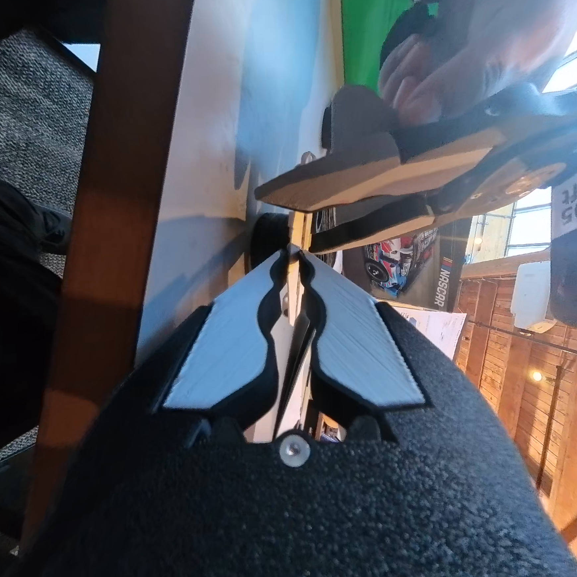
d(the printed box at x=405, y=269, the surface at x=102, y=73) - 53.2cm
the printed box at x=405, y=269 camera distance - 52.7cm
distance from the surface at x=416, y=129 to the surface at x=216, y=369 - 11.6cm
farthest of the surface at x=216, y=369 and the surface at x=74, y=184 - the surface at x=74, y=184
the surface at x=102, y=73 camera range - 8.8cm
